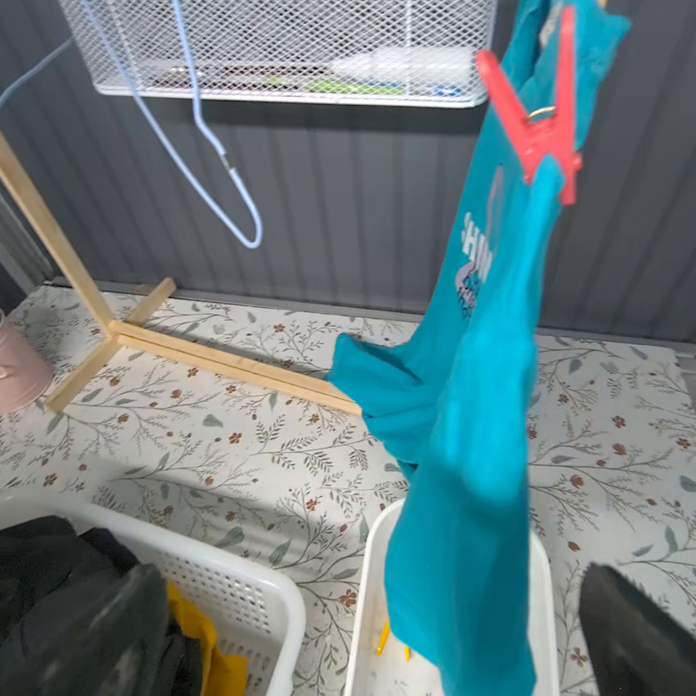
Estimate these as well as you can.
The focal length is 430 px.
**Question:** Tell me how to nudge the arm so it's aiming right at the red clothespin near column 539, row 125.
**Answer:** 52 mm to the right, 86 mm up.

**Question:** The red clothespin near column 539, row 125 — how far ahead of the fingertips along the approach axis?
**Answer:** 96 mm.

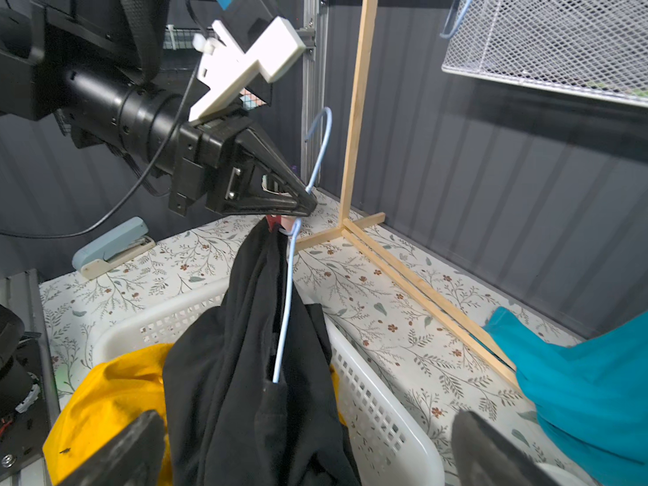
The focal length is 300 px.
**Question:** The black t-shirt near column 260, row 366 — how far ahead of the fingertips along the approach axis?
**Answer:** 140 mm.

